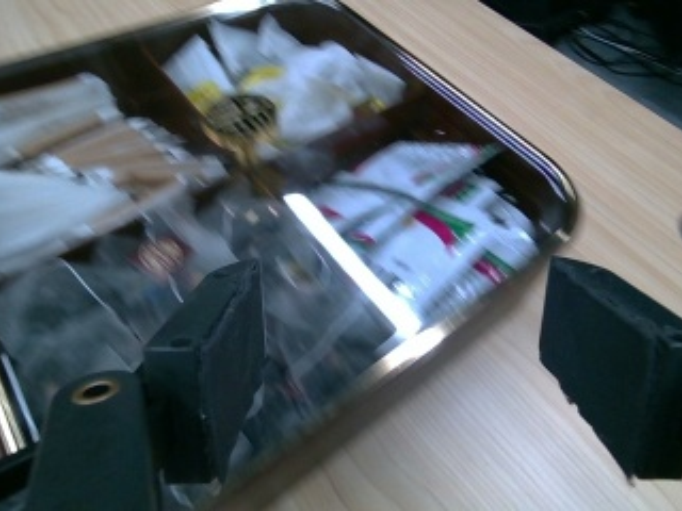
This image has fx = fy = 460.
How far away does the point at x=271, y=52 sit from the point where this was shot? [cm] ~30.5 cm
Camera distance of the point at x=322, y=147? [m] ~0.254 m
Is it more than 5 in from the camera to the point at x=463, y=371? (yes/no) yes
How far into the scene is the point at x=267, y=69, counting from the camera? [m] ~0.288 m
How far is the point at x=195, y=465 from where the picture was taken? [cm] ~7.0 cm
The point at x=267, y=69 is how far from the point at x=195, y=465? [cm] ~26.4 cm
